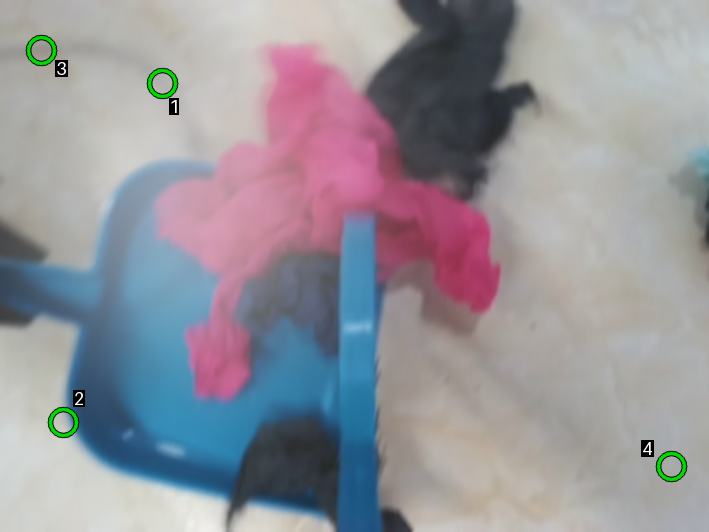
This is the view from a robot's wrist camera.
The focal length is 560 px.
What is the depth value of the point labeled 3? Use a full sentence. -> Looking through the camera, the point labeled 3 is about 24.4 cm away.
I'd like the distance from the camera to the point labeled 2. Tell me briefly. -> The point labeled 2 sits 21.9 cm from the camera.
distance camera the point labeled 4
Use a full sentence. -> From the lens, the point labeled 4 is about 21.4 cm away.
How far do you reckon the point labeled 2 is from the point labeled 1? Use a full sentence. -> In the real scene, the point labeled 2 and the point labeled 1 are separated by 15.4 cm, point to point.
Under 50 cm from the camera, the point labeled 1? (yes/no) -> Yes.
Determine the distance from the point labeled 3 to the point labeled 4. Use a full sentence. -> The point labeled 4 lies at a distance from the point labeled 3 of about 34.5 cm.
